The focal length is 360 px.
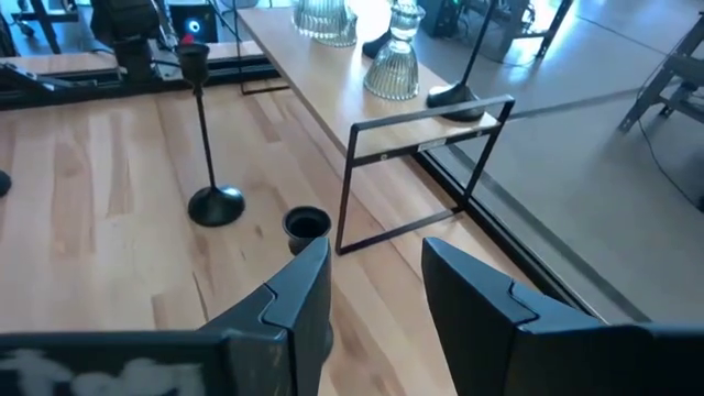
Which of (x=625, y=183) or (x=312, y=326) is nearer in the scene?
(x=312, y=326)

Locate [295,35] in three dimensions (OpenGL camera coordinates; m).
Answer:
(-0.080, 0.234, -0.522)

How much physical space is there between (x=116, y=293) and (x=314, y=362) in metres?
0.371

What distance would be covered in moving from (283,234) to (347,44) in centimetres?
28.7

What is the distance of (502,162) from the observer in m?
2.106

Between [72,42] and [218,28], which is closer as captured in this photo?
[218,28]

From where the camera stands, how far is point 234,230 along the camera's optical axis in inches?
17.17

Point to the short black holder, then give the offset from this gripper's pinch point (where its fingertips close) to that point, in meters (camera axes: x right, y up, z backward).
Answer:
(306, 224), offset (-0.041, -0.002, -0.141)

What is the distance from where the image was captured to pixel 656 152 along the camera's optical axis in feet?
7.843

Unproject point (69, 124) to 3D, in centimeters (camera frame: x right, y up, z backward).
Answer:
(-42.7, 10.8, -53.9)

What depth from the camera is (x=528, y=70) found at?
3.137 meters

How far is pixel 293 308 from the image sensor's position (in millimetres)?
63

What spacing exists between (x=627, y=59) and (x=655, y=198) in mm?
2392

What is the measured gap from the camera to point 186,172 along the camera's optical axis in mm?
498

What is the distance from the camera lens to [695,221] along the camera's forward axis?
1.919 m

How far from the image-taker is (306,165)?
1.770ft

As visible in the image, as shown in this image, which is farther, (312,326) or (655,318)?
(655,318)

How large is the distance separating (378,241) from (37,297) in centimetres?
36.0
